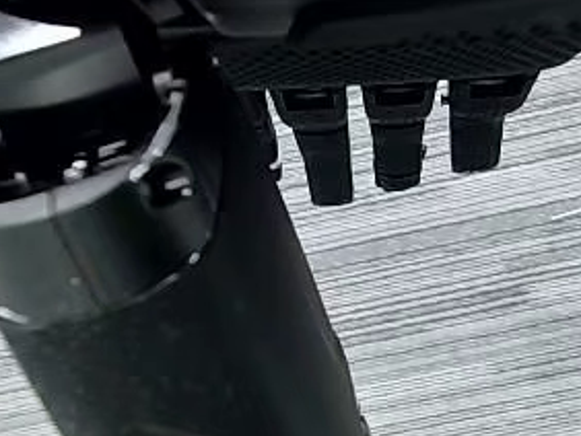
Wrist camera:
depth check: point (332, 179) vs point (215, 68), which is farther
point (332, 179)
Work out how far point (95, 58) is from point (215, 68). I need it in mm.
roughly 14mm
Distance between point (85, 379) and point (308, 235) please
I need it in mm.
roughly 546mm
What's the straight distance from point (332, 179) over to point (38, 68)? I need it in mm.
roughly 103mm
